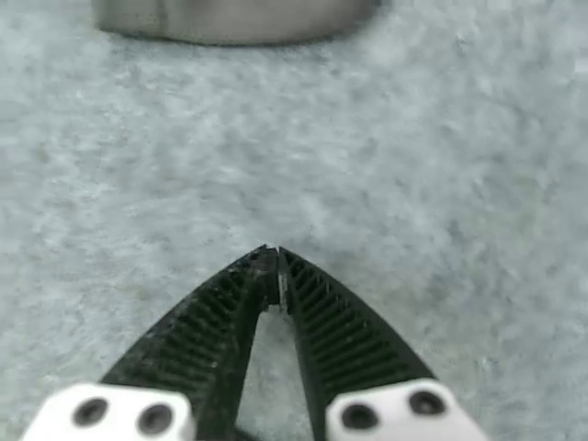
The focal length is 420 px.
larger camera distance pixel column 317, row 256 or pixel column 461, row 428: pixel column 317, row 256
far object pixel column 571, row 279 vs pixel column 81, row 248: pixel column 571, row 279
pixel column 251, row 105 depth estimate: 132 mm
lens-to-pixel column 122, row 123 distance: 127 mm
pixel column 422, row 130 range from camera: 139 mm
